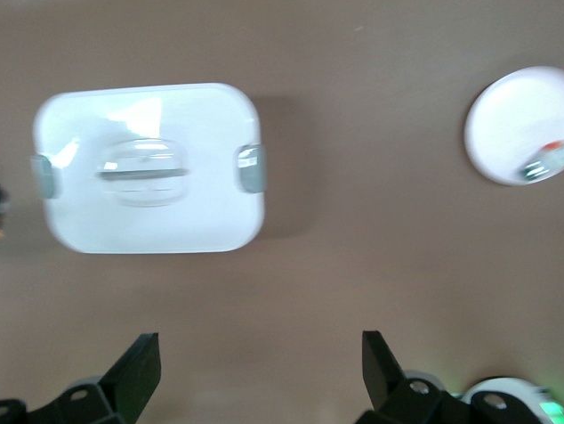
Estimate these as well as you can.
The estimated depth of pixel (194, 179) from the camera is 49.9 centimetres.
The depth of pixel (128, 365) is 12.1 centimetres.
The depth of pixel (317, 206) is 64.0 centimetres.
From the look of it, pixel (227, 64) is 61.6 centimetres from the camera.
Between pixel (483, 322) and pixel (92, 199), the one that comes first in depth is pixel (92, 199).
From the lens, pixel (177, 162) is about 49.7 centimetres away.
